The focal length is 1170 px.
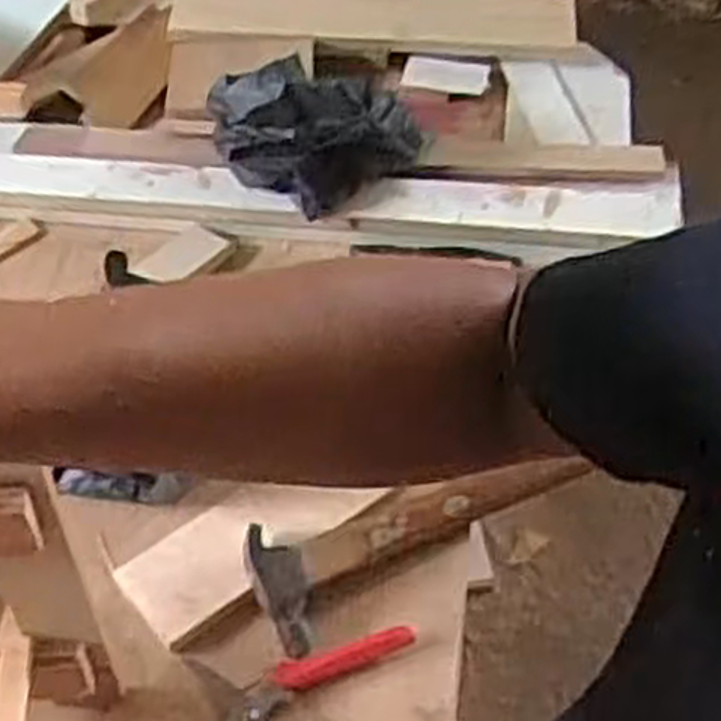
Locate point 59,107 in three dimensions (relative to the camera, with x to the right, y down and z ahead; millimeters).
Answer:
(-301, -253, 1144)

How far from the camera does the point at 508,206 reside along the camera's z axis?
3.451ft

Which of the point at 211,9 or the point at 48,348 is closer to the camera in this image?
the point at 48,348

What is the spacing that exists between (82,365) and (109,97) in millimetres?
856

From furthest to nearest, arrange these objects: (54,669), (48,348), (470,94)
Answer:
(470,94) → (54,669) → (48,348)

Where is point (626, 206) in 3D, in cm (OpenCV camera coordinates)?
(23.5, -13.7, 105.5)

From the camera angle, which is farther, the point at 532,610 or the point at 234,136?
the point at 532,610

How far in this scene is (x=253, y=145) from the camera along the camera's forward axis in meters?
1.02

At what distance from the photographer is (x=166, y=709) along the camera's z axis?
2.586ft

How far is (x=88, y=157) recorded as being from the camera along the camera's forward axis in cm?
109.8

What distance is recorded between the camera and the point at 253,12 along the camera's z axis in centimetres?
121.6

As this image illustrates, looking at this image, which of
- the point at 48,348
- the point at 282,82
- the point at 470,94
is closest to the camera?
the point at 48,348

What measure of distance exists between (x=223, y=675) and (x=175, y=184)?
1.519ft

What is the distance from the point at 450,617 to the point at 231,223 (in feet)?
1.36

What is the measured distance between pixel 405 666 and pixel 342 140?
45.0cm

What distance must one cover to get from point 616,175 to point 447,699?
0.52 meters

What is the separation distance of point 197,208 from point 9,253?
6.99 inches

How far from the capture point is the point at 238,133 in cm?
101.7

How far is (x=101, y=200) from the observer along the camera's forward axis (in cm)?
106.6

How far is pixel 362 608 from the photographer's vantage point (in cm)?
81.8

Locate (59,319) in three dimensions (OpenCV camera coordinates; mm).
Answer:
(-101, -13, 387)

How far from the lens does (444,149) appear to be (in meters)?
1.09

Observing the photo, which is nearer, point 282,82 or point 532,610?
point 282,82
